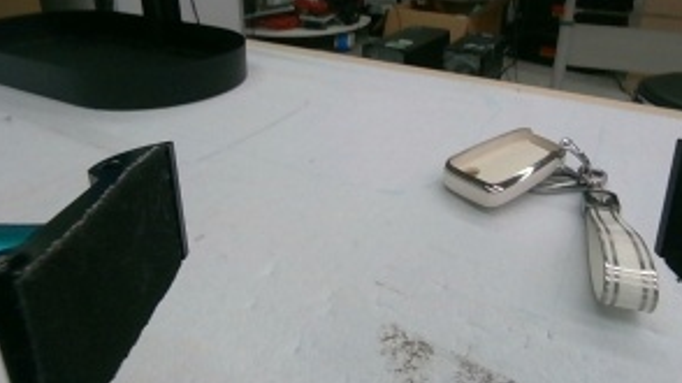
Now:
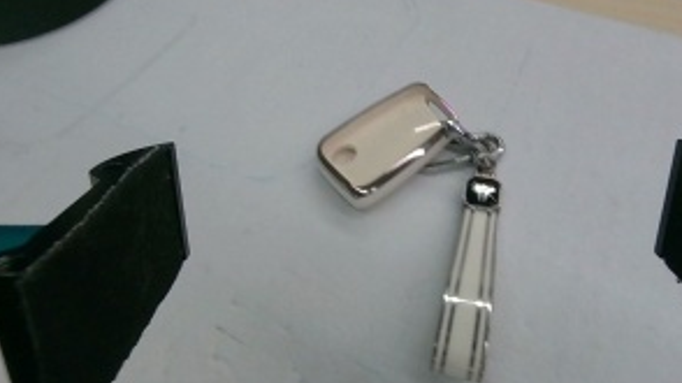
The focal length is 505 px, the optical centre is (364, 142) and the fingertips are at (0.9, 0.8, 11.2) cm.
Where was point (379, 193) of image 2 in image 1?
[507, 195]
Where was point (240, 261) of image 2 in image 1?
[385, 241]
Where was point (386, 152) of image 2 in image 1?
[507, 167]
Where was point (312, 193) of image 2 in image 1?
[441, 201]
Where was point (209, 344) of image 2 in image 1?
[371, 294]
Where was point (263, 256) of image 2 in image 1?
[407, 238]
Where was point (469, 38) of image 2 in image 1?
[548, 121]
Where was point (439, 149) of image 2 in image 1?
[551, 171]
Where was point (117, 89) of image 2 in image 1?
[247, 137]
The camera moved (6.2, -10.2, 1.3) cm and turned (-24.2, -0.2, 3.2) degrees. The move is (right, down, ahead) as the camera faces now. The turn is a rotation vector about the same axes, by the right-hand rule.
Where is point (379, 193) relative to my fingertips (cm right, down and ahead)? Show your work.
In image 1: (507, 195)
Lens distortion: small
With the camera's turn undone = (507, 195) rotated by (24.2, 0.2, -3.2) degrees = (513, -33)
Shift in y = -33 - 193 = -226 px
Pixels from centre = -33 - 142 = -175 px
Depth = (focal length * move down - pixels from centre * move ahead) / shift = (505 * (-10.2) - (-175) * 1.3) / (-226) = (-5151 - (-227.5)) / (-226) = -4923.5 / (-226) = 21.8 cm
Right of the camera = (x - centre x) * depth / focal length = (379 - 364) * 21.8 / 505 = 0.6 cm
Down from the camera = (y - centre y) * depth / focal length = (193 - 142) * 21.8 / 505 = 2.2 cm
Offset = (right, down, depth) - fingertips = (0.6, 2.2, 21.8) - (0.9, 0.8, 11.2) = (-0.3, 1.4, 10.6) cm
If I closed now, would that point be between the fingertips? no
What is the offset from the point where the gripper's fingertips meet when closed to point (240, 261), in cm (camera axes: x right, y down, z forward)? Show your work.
In image 1: (385, 241)
Lens distortion: small
With the camera's turn undone = (385, 241) rotated by (24.2, 0.2, -3.2) degrees = (386, 23)
Shift in y = 23 - 261 = -238 px
Pixels from centre = 23 - 142 = -119 px
Depth = (focal length * move down - pixels from centre * move ahead) / shift = (505 * (-10.2) - (-119) * 1.3) / (-238) = (-5151 - (-154.7)) / (-238) = -4996.3 / (-238) = 21.0 cm
Right of the camera = (x - centre x) * depth / focal length = (240 - 364) * 21.0 / 505 = -5.2 cm
Down from the camera = (y - centre y) * depth / focal length = (261 - 142) * 21.0 / 505 = 4.9 cm
Offset = (right, down, depth) - fingertips = (-5.2, 4.9, 21.0) - (0.9, 0.8, 11.2) = (-6.1, 4.1, 9.8) cm
If I closed now, would that point be between the fingertips? no
